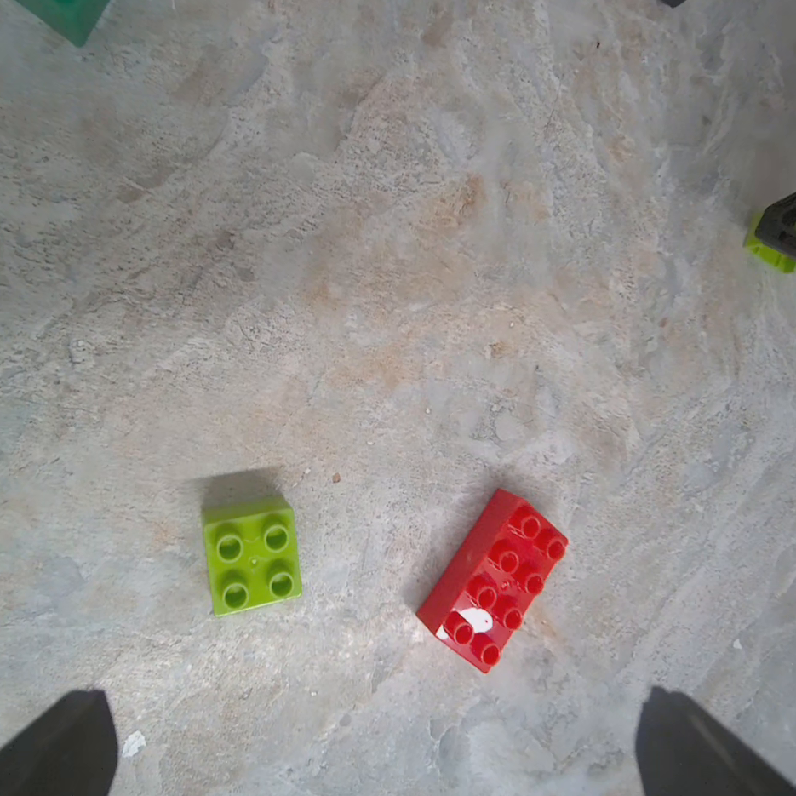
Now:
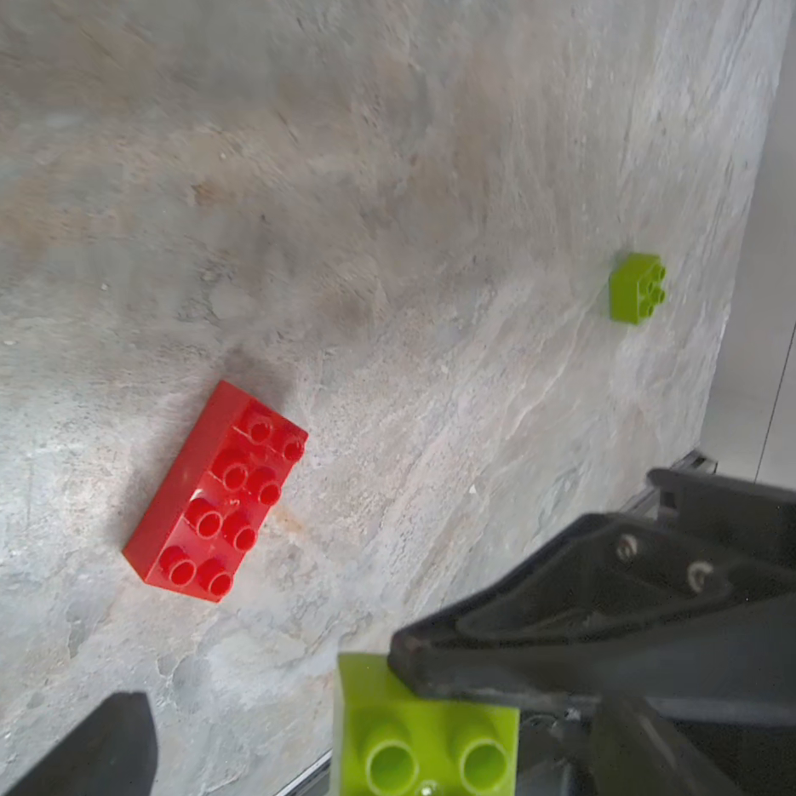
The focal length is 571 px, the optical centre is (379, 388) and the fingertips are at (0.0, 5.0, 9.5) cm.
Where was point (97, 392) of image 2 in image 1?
[415, 484]
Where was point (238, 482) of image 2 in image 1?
[511, 567]
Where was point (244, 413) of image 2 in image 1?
[517, 512]
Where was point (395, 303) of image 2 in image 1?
[647, 441]
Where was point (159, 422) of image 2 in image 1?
[451, 514]
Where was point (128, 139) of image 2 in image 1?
[452, 316]
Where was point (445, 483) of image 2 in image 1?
[704, 628]
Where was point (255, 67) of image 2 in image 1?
[538, 265]
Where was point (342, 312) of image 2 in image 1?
[598, 444]
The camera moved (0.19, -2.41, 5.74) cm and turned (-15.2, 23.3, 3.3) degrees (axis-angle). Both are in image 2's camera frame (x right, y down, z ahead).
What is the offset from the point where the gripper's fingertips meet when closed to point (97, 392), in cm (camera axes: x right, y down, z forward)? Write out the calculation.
In image 1: (415, 484)
Lens distortion: small
Corrected for the turn = (415, 484) rotated by (15.2, -23.3, -3.3) degrees = (175, 335)
Parallax in x = 175 - 97 = 78 px
Pixels from centre = 175 - 379 = -204 px
Depth = (focal length * move right - pixels from centre * move ahead) / parallax = (571 * 0.19 - (-204) * 5.74) / 78 = (108.49 - (-1170.96)) / 78 = 1279.45 / 78 = 16.4 cm
Right of the camera = (x - centre x) * depth / focal length = (97 - 379) * 16.4 / 571 = -8.1 cm
Down from the camera = (y - centre y) * depth / focal length = (392 - 388) * 16.4 / 571 = 0.1 cm
Offset = (right, down, depth) - fingertips = (-8.1, 0.1, 16.4) - (0.0, 5.0, 9.5) = (-8.1, -4.9, 6.9) cm
Is that point where the fingertips would close? no
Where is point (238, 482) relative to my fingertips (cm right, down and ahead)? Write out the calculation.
In image 1: (511, 567)
Lens distortion: small, but non-square pixels can throw off triangulation
Depth by eye ~ 18.3 cm
Right of the camera ~ -4.5 cm
Down from the camera ~ 2.8 cm
Offset = (right, down, depth) - fingertips = (-4.5, 2.8, 18.3) - (0.0, 5.0, 9.5) = (-4.5, -2.2, 8.8) cm
Is that point where the fingertips would close? no
